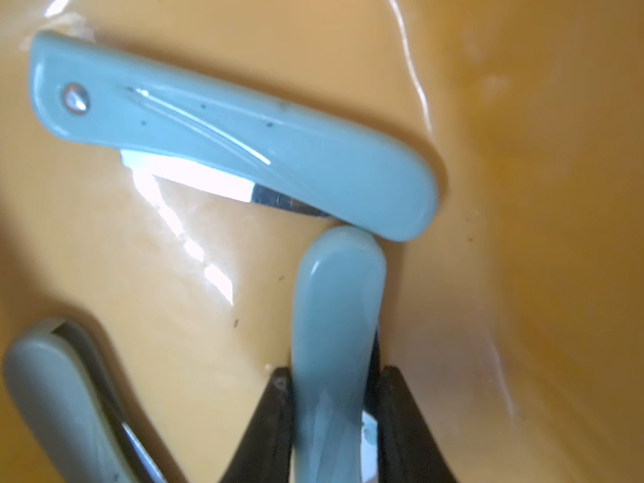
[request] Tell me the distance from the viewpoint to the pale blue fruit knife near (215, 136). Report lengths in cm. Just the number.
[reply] 7.3
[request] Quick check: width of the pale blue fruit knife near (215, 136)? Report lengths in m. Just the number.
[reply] 0.025
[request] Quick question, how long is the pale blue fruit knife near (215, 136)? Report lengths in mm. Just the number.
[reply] 91
